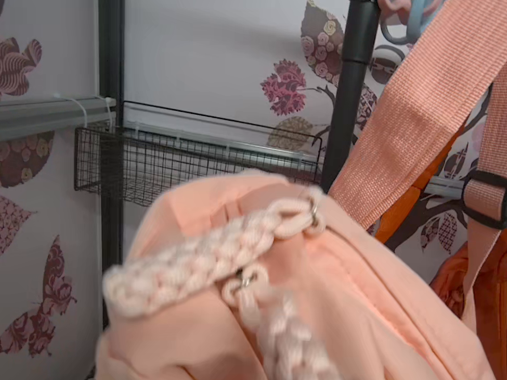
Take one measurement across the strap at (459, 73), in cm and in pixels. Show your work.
Physical size ≈ 4.1 cm
Edges: (418, 44), (484, 90)
Size in the image = √((484 − 418)² + (90 − 44)²) = 80 px
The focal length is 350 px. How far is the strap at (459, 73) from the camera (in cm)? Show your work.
Depth = focal length × physical size / size in the image = 350 × 4.1 / 80 = 17.9 cm
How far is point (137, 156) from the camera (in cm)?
63.1
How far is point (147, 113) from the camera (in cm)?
61.1
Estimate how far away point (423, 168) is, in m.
0.195
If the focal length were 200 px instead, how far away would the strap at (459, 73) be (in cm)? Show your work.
Depth = focal length × physical size / size in the image = 200 × 4.1 / 80 = 10.2 cm
